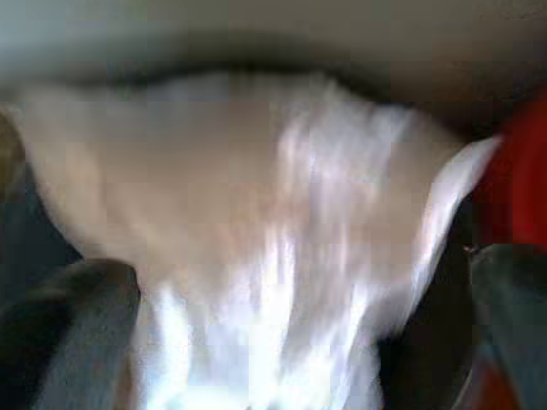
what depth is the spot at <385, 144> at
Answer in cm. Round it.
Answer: approximately 31 centimeters
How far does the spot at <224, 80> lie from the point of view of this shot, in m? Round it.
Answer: approximately 0.32 meters
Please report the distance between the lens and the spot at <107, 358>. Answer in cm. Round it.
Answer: approximately 8 centimeters
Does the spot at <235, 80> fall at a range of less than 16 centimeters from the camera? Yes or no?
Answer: no
